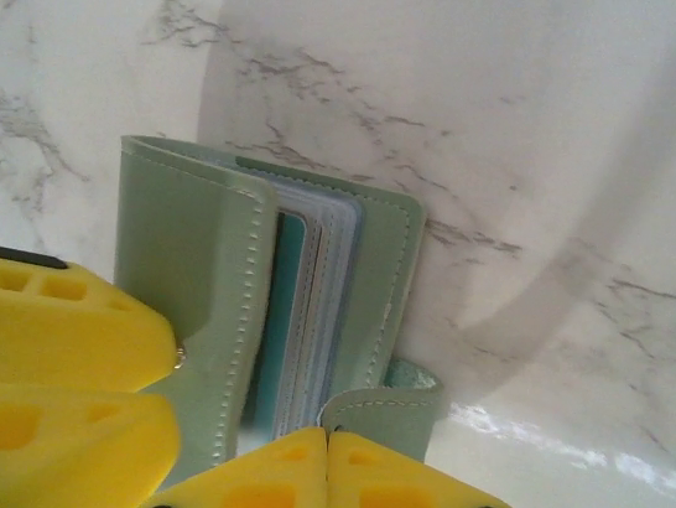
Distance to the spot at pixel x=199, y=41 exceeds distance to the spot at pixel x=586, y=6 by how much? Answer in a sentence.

The spot at pixel x=199, y=41 sits 4.6cm further back.

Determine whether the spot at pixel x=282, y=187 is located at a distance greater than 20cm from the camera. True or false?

False

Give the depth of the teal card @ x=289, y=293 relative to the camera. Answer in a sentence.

It's roughly 11.5cm from the lens.

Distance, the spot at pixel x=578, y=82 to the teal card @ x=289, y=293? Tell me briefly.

Just about 7.6cm.

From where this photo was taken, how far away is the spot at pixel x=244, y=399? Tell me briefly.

Somewhere near 11.7cm.

